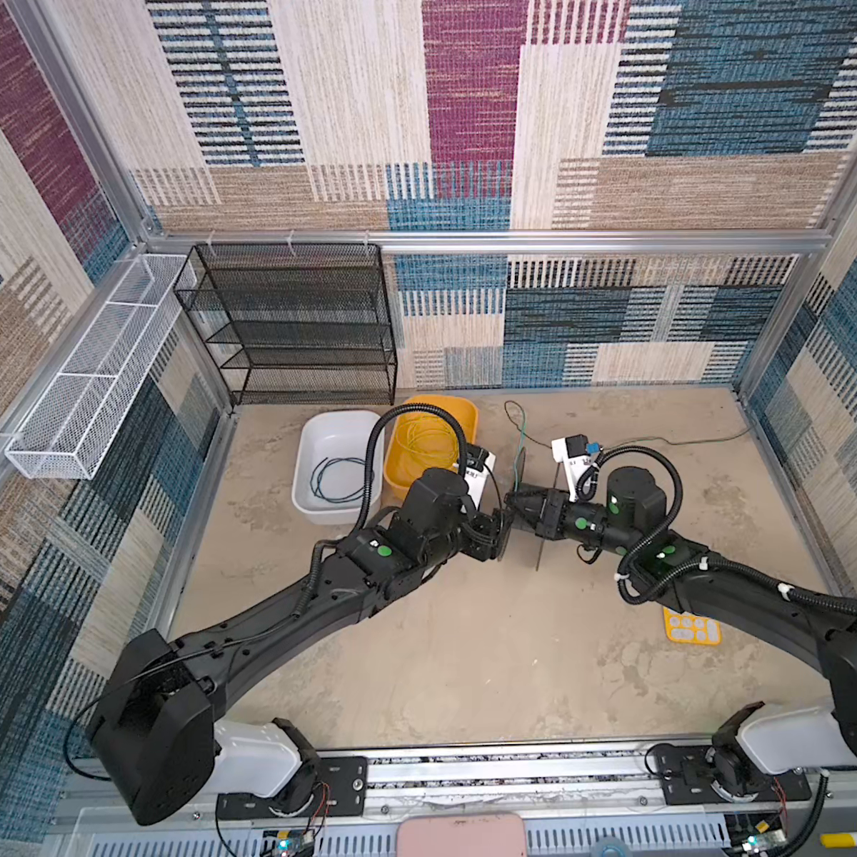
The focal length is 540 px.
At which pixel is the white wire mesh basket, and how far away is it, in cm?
(67, 430), 71.6 cm
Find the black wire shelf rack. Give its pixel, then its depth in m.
(286, 322), 1.123 m
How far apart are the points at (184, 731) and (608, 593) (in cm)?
70.1
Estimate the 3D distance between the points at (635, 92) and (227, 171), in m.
0.652
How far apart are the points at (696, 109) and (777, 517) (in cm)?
72.6
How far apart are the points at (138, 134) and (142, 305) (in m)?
0.257
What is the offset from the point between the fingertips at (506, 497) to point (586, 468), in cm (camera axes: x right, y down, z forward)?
10.6, -4.6, -5.7
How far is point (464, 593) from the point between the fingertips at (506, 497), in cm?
23.2
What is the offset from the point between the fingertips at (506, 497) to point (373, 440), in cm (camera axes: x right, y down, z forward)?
-17.0, -8.3, -15.9
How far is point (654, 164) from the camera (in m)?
0.901
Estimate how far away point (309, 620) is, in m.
0.499
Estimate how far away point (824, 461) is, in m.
1.023
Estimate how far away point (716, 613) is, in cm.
59.2
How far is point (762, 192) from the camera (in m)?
0.940
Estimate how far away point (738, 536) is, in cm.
100.4
